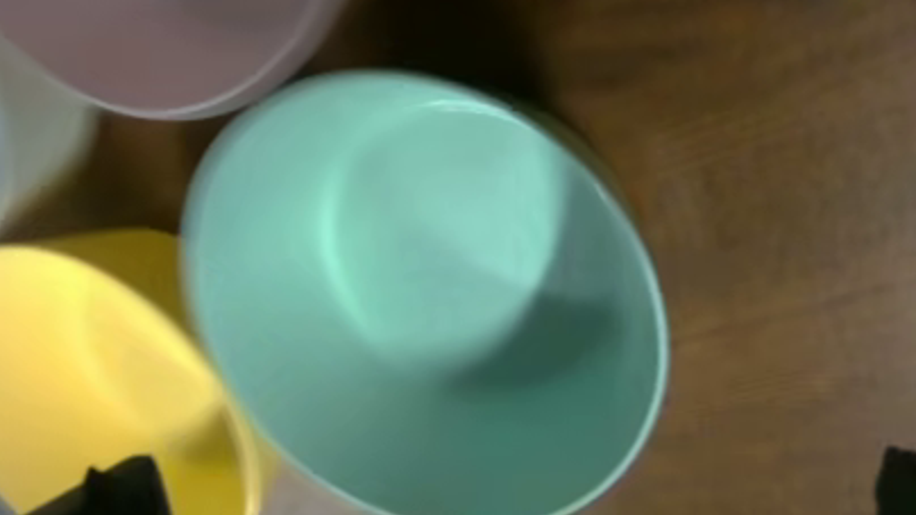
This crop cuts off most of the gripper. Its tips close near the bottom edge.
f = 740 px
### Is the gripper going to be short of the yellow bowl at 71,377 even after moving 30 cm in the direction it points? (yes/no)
No

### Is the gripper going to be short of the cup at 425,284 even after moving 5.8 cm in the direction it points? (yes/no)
Yes

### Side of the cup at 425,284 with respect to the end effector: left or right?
left

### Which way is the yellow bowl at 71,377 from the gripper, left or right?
left

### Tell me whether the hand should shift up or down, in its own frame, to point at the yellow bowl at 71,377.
Down

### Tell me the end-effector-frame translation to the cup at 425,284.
2.5 cm left, 3.7 cm down, 12.3 cm forward

